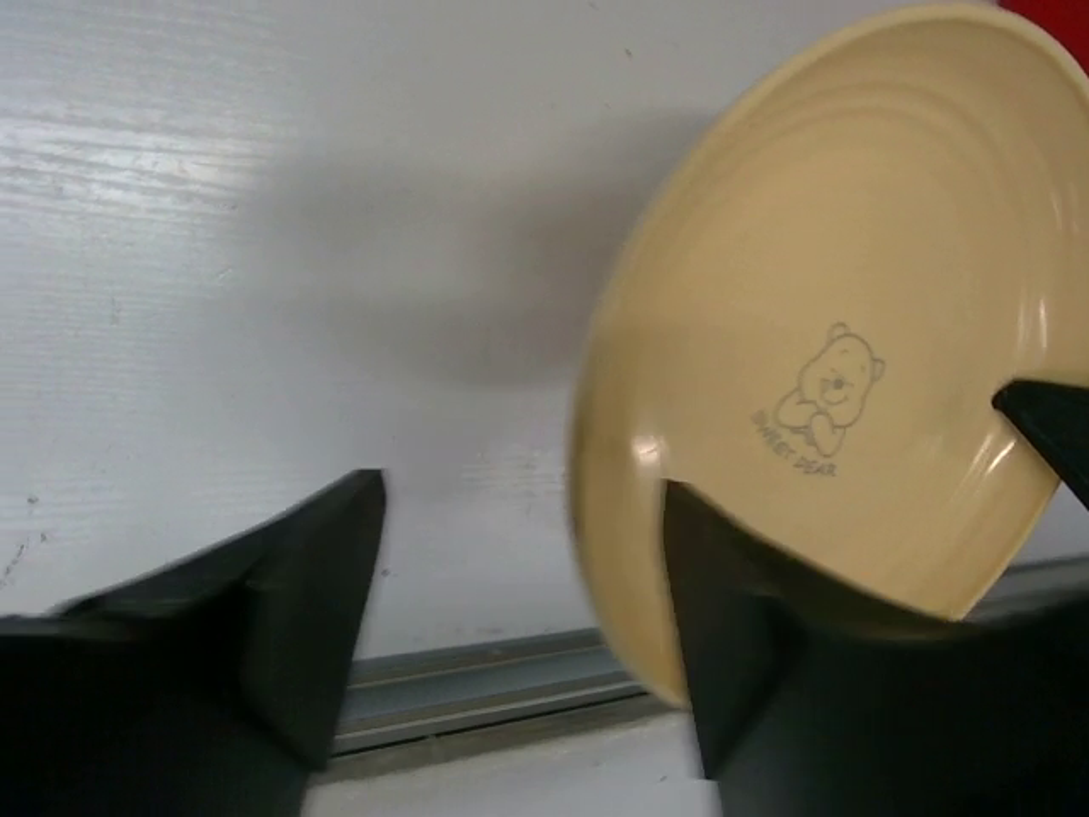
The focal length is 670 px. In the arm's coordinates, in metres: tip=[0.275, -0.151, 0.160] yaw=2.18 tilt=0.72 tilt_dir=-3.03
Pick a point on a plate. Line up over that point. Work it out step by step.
Plate: at (863, 254)
Where the gripper would land: (397, 369)
Error right in the image ≈ 0.111 m
Error up in the image ≈ 0.051 m
Image right, in the arm's axes = (cos(yaw), sin(yaw)) = (cos(2.18), sin(2.18)) = (-0.572, 0.820)
Image up, in the arm's axes = (-sin(yaw), cos(yaw)) = (-0.820, -0.572)
Move = error right × image right + error up × image up = 0.111 × (-0.572, 0.820) + 0.051 × (-0.820, -0.572) = (-0.105, 0.062) m
New position = tip + move = (0.275, -0.151) + (-0.105, 0.062) = (0.170, -0.089) m
Distance to move = √((-0.105)² + 0.062²) = 0.122 m
Lined up before moving (within 0.02 m)? 0.122 ≥ 0.02, so no
